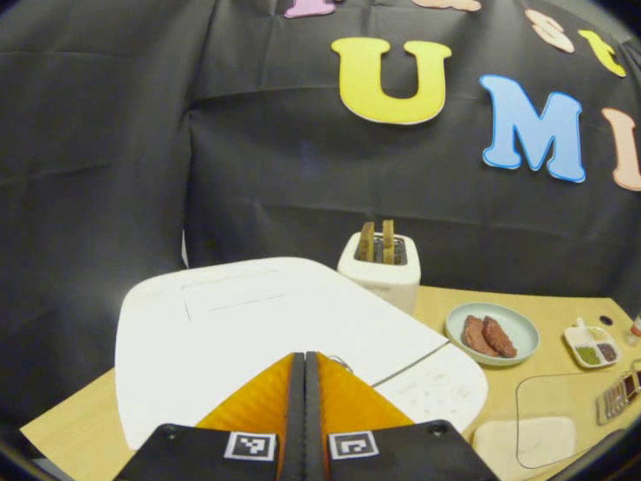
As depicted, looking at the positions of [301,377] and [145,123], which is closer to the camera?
[301,377]

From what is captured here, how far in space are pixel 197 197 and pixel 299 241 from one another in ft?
1.307

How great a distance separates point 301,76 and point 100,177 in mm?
665

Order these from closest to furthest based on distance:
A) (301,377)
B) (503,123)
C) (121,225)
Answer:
1. (301,377)
2. (503,123)
3. (121,225)

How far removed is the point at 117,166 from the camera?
60.6 centimetres

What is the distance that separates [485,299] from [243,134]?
2.886ft

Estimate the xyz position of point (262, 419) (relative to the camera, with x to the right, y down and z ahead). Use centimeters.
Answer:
(-2.0, 7.6, 8.1)

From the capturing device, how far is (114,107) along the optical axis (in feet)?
1.783

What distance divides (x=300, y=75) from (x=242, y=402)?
860 millimetres

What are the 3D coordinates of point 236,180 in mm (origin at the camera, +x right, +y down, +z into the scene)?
(-258, -209, 806)

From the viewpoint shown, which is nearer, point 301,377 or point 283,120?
point 301,377

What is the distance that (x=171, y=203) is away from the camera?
2.664 feet

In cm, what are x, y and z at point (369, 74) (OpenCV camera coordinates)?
(14.7, -51.9, 63.5)

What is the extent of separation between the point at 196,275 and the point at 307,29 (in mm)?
896

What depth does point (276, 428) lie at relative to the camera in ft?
0.249

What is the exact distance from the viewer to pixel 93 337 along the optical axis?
555mm

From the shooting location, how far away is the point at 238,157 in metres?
0.786

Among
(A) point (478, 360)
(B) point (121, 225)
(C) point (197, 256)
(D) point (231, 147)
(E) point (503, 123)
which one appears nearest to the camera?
(A) point (478, 360)

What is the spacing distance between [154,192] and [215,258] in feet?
1.070

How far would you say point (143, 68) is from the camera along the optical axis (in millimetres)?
579

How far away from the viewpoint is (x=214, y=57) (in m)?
0.748

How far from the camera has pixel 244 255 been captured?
85.8cm
